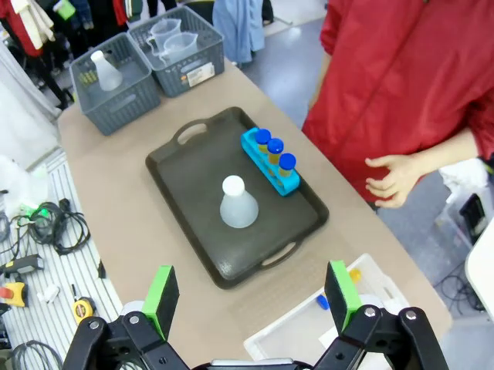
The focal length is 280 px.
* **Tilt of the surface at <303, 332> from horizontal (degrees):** 2°
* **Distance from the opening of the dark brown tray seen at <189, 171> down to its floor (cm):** 2.3 cm
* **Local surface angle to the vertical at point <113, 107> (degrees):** 2°
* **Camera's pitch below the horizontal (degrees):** 64°
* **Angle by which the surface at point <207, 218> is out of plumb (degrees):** 90°
